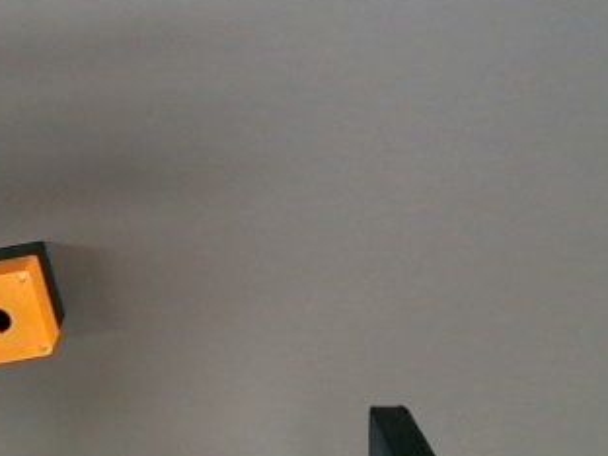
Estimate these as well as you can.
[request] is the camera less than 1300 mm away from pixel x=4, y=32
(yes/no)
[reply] Yes
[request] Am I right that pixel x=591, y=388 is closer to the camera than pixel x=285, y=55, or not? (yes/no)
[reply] No
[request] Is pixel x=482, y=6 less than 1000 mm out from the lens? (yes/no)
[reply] Yes
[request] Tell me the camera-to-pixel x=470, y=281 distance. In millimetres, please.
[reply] 699
